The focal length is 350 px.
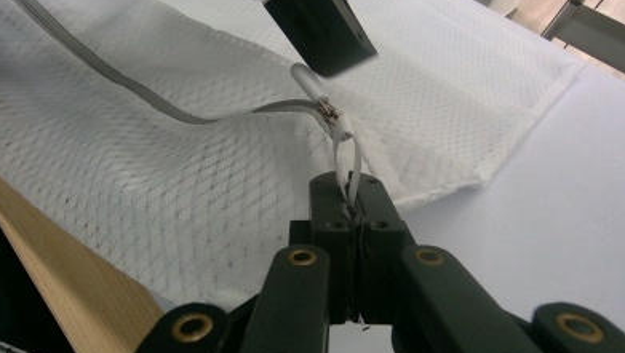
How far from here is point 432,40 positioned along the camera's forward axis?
347 millimetres

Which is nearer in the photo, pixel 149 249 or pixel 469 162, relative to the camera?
pixel 149 249

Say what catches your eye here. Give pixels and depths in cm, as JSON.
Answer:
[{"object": "zipper track", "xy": [139, 91], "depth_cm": 20.3}]

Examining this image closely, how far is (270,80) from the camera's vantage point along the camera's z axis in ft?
0.620

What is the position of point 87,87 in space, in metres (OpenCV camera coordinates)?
(-0.134, -0.053, 0.206)

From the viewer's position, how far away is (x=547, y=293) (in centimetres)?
19.2

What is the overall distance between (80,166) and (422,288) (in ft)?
0.583

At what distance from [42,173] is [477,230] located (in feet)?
0.790

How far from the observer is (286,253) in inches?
2.89

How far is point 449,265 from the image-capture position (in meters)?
0.068

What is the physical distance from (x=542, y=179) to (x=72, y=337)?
0.300 metres

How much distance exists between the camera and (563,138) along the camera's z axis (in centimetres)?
29.3

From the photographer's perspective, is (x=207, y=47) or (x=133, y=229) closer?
(x=133, y=229)

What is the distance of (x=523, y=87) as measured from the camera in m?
0.331

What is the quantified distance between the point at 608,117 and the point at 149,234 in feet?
1.332

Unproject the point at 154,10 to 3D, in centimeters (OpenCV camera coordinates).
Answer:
(-10.6, -11.2, 23.4)

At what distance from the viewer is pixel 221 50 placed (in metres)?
0.209

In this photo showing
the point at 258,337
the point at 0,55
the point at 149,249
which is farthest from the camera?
the point at 0,55
